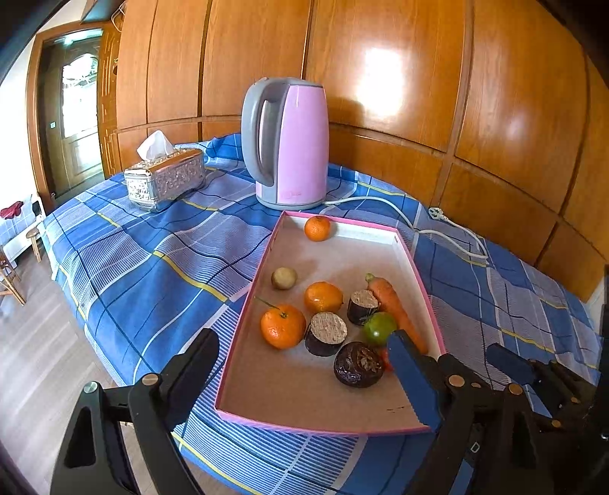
The scene depth at the small pale ball at pixel <284, 277> is 25 centimetres.
The distance of the pink-rimmed tray at pixel <405, 257> from the dark wrinkled fruit at pixel <358, 364> is about 18 centimetres.
The straight-line distance between the green fruit at pixel <378, 328> and the carrot at pixel <392, 305> is 4 centimetres.
The estimated depth of the carrot at pixel <392, 305> from the camera is 22 centimetres.
Along the camera's viewing axis, the spot at pixel <336, 269> is 30 centimetres out.
The straight-line distance between the silver tissue box at pixel <166, 179> and the spot at pixel <456, 108> is 64 centimetres.
In this image, the depth of the silver tissue box at pixel <166, 179> is roughly 39 centimetres.
